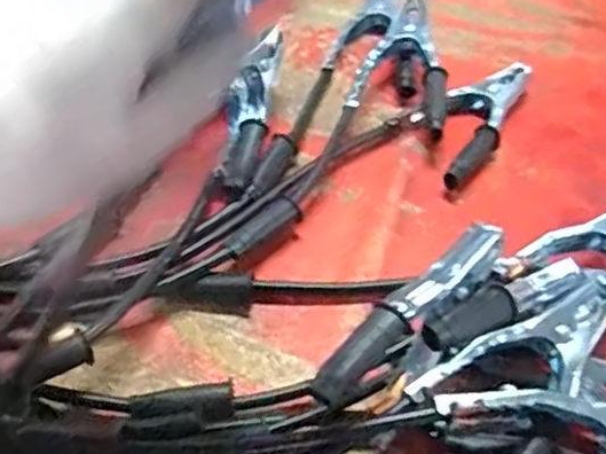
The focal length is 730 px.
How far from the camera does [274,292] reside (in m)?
0.49

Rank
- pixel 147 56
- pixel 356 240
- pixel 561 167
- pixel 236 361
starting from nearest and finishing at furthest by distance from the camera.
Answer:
pixel 147 56 < pixel 236 361 < pixel 356 240 < pixel 561 167

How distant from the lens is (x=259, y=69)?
56.6cm

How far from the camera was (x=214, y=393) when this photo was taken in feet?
1.38

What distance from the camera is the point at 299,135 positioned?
0.59 metres

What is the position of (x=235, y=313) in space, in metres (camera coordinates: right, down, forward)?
(-0.045, 0.057, 0.481)

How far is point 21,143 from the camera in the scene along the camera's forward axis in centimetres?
26.4

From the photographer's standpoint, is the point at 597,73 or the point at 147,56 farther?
the point at 597,73

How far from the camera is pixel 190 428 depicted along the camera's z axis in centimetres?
39.6

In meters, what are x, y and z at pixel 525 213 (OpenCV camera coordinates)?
(0.167, -0.010, 0.550)

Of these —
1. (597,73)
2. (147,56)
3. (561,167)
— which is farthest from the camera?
(597,73)

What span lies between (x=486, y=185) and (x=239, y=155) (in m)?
0.19

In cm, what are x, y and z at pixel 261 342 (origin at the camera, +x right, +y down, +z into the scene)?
(-2.7, 7.5, 47.3)

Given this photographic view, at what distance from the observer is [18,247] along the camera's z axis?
18.23 inches

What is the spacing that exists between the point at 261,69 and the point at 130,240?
0.17 m

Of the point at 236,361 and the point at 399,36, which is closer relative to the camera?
the point at 236,361

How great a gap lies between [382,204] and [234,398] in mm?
199

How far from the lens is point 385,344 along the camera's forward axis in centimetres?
37.2

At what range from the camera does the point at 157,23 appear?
25.3 centimetres

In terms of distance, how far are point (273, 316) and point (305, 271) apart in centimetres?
4.2

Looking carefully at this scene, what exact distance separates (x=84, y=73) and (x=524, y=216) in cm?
38.3

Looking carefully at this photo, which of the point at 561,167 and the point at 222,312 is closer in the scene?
the point at 222,312
